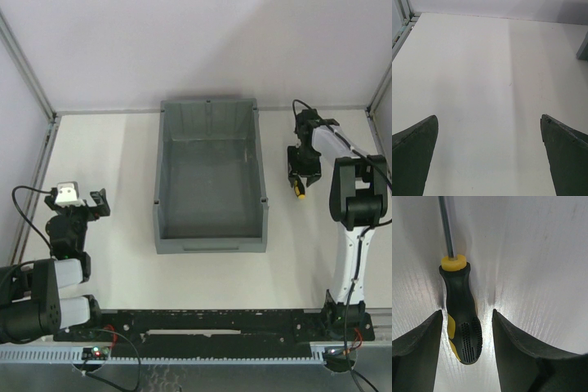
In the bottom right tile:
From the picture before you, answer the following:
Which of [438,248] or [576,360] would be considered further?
[438,248]

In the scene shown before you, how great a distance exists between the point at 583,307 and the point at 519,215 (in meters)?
0.109

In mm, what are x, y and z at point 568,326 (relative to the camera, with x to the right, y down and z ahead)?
(78, 33, 186)

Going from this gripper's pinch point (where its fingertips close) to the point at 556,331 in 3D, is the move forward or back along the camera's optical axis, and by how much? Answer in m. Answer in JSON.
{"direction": "forward", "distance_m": 0.041}

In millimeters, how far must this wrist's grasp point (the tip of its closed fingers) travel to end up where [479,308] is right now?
14

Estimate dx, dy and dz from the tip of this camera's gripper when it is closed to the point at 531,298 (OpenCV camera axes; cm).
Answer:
(5.5, -1.3, 0.8)

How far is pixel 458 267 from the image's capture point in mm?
114

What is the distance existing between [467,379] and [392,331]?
0.128 metres

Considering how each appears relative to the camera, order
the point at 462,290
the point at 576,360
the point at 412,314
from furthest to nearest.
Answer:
the point at 412,314
the point at 462,290
the point at 576,360

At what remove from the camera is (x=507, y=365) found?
3.63 inches

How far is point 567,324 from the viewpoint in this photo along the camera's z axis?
0.605 feet

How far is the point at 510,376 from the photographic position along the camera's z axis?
83 mm

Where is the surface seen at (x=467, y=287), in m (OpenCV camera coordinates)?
(-0.016, -0.004, 0.124)

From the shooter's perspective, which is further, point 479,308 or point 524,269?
point 479,308

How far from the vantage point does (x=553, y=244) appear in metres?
0.127

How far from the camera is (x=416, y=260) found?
12.0 cm

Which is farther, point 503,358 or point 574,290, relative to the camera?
point 574,290

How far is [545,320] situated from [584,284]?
1.86 inches

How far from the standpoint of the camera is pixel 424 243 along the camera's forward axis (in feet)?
0.371

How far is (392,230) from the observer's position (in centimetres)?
10.5

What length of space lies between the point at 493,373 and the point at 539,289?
14.3cm

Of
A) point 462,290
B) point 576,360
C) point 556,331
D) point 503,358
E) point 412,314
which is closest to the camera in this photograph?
point 576,360

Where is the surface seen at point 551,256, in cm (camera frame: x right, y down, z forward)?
(4.4, -2.7, 13.3)

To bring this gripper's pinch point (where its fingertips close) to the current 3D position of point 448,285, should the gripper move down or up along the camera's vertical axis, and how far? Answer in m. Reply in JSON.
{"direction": "up", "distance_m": 0.023}

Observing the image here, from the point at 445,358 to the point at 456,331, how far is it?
8.5cm

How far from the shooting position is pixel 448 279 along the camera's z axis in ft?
0.375

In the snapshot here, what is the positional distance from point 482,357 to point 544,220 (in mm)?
157
